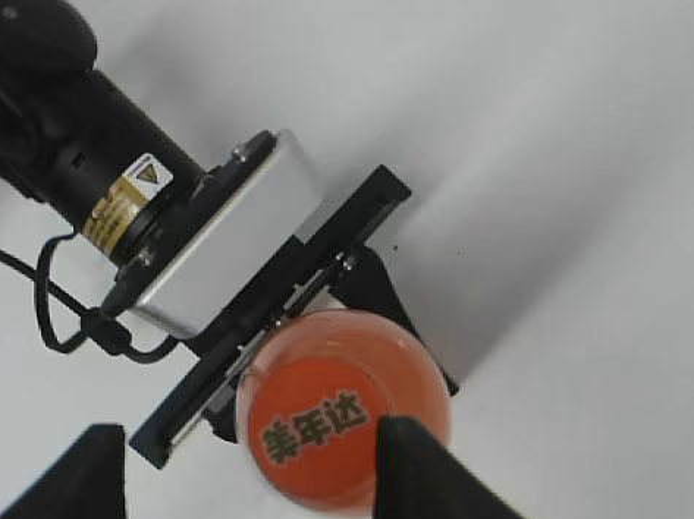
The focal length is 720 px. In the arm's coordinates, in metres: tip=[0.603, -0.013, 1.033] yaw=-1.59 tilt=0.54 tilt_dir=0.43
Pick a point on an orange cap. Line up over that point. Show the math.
Orange cap: pixel (308, 425)
Going straight down, the gripper lands at: (303, 445)
Gap right in the image ≈ 0.001 m
Gap up in the image ≈ 0.005 m
Image right, in the arm's axes = (cos(yaw), sin(yaw)) = (cos(-1.59), sin(-1.59)) = (-0.019, -1.000)
Image up, in the arm's axes = (-sin(yaw), cos(yaw)) = (1.000, -0.019)
Move = gap right × image right + gap up × image up = 0.001 × (-0.019, -1.000) + 0.005 × (1.000, -0.019) = (0.005, -0.001) m
Target = tip + move = (0.603, -0.013) + (0.005, -0.001) = (0.608, -0.014) m
Distance to move = √(0.005² + (-0.001)²) = 0.005 m
Lined up already (within 0.02 m)? 0.005 < 0.02, so yes
